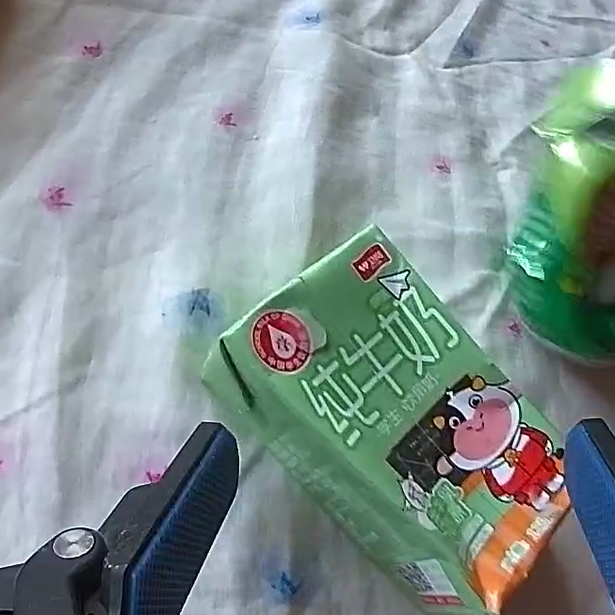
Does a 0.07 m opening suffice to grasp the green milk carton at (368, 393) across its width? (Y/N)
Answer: Y
